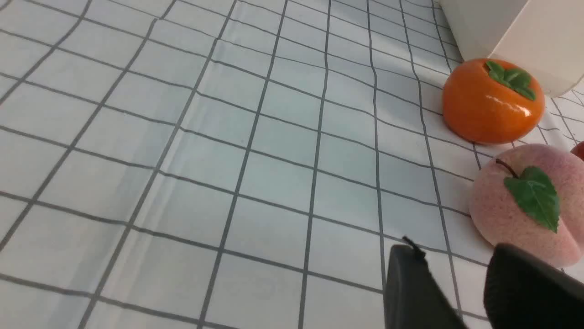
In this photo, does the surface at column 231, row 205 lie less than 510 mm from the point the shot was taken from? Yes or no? yes
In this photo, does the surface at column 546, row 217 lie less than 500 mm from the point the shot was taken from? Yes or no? yes
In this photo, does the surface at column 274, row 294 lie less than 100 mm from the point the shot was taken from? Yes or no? no
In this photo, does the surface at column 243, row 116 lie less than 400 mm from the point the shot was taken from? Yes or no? yes
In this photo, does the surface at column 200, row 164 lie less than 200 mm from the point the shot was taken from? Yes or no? no
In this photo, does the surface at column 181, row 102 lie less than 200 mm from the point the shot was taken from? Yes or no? no
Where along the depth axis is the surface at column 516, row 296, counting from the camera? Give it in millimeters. 99 mm
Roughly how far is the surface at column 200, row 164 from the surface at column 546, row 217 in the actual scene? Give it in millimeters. 209 mm
